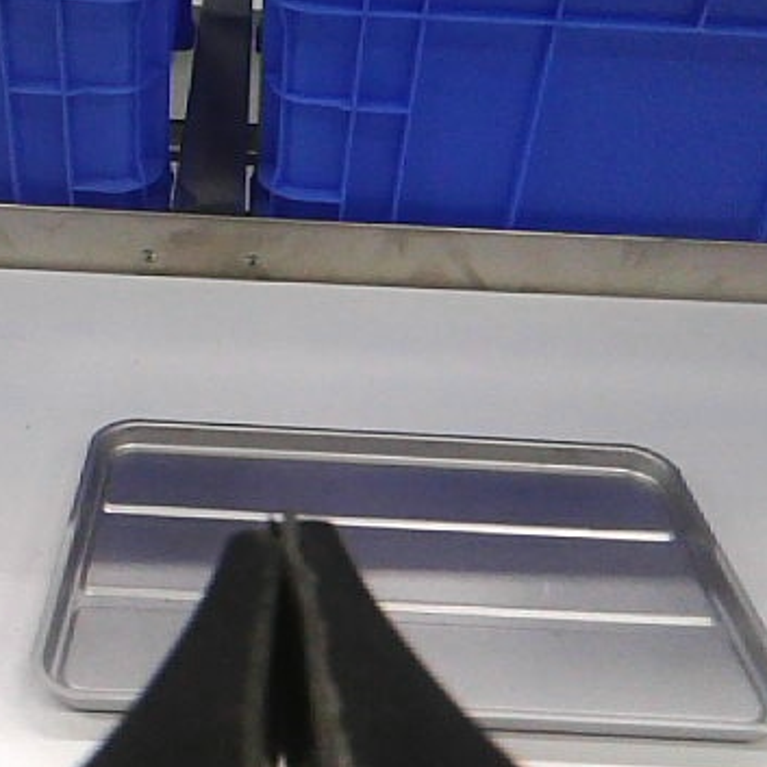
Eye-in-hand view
> Is the gripper going to be short of the tray @ (557, 576) even after moving 0.1 m in the direction it points?
yes
> The tray @ (557, 576) is on the left or the right of the end effector?
right
